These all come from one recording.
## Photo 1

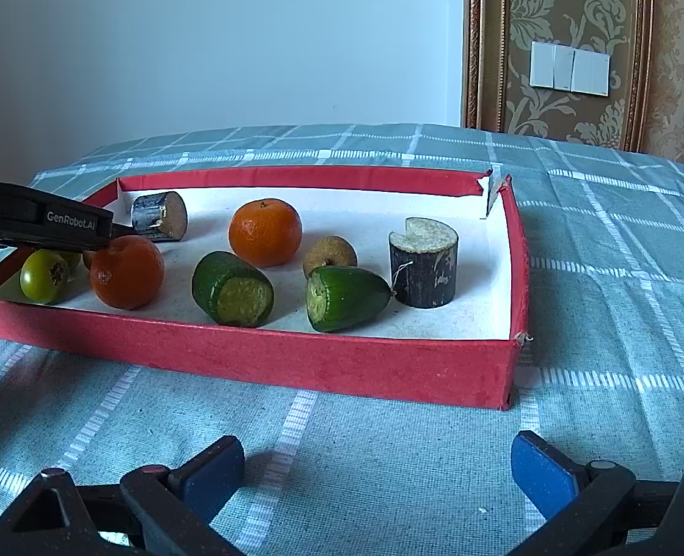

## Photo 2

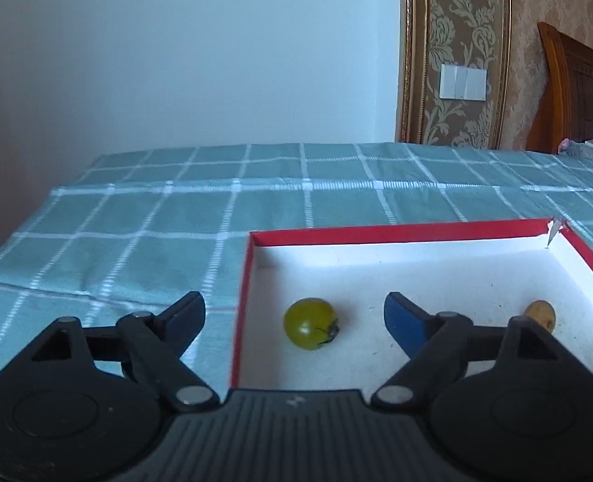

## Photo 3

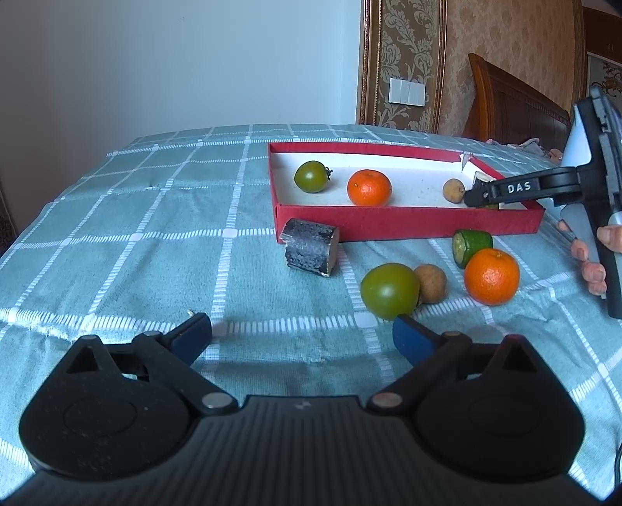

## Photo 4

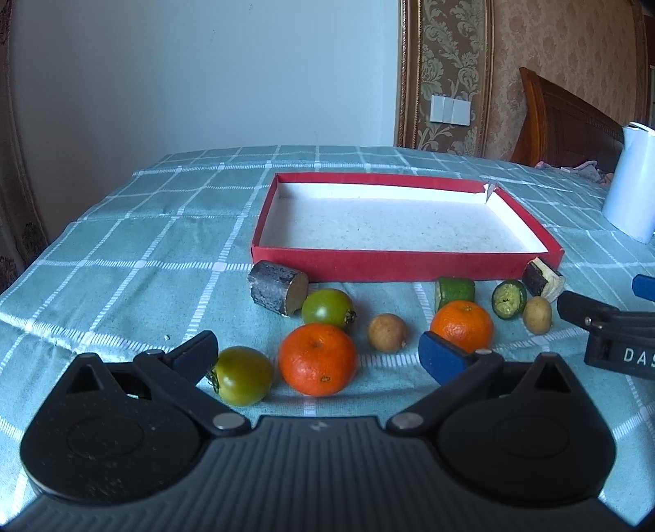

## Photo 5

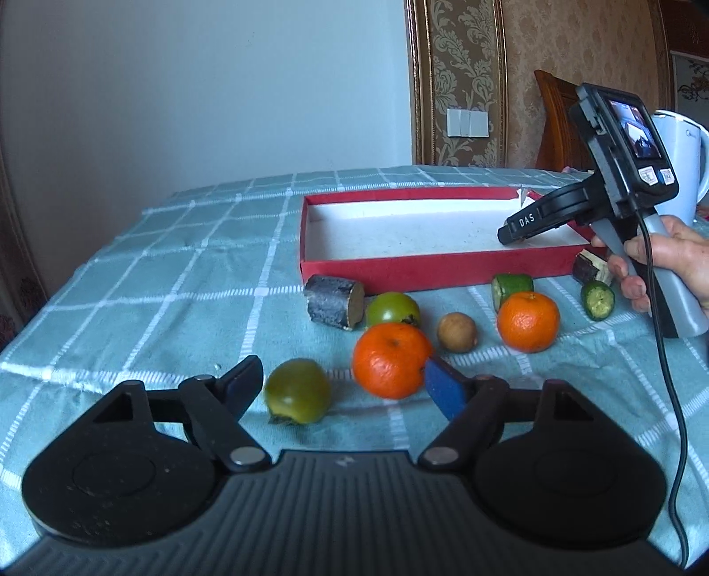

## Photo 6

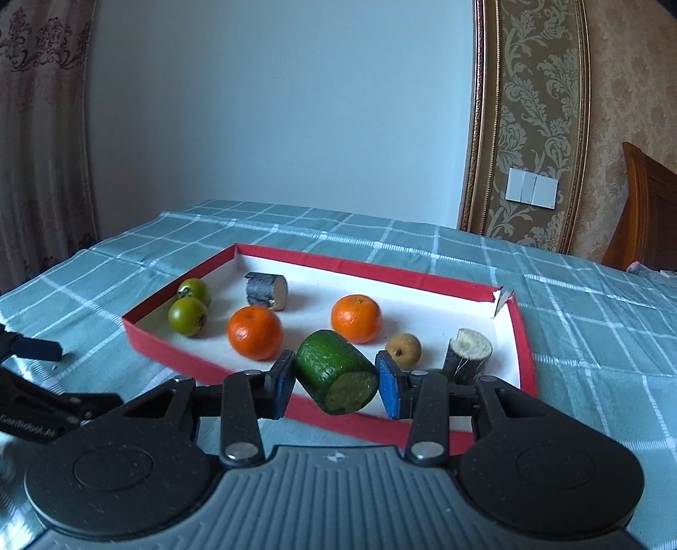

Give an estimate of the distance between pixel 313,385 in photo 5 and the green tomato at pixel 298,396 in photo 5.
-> 0.009 m
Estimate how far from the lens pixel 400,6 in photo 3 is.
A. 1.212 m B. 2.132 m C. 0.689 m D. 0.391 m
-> C
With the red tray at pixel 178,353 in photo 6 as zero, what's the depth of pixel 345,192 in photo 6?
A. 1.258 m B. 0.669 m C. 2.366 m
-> B
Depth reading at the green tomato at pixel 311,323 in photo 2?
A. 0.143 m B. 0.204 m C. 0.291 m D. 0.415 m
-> B
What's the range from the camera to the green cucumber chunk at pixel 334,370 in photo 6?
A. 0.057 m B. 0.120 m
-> B
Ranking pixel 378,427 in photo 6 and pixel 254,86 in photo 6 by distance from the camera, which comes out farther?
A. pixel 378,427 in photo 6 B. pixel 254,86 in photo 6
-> B
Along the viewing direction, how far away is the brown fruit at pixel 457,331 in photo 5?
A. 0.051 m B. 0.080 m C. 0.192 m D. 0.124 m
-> C
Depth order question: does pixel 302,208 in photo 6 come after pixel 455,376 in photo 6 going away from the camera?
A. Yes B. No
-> A
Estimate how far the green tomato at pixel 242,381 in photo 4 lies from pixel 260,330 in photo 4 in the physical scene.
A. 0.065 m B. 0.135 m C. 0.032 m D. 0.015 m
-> A
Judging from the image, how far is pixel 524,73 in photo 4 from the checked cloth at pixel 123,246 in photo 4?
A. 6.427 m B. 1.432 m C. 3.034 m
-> B
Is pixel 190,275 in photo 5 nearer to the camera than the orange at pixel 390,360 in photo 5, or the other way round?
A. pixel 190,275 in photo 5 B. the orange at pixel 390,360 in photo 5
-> B
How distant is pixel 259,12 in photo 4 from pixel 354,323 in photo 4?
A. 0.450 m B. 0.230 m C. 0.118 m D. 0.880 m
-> D
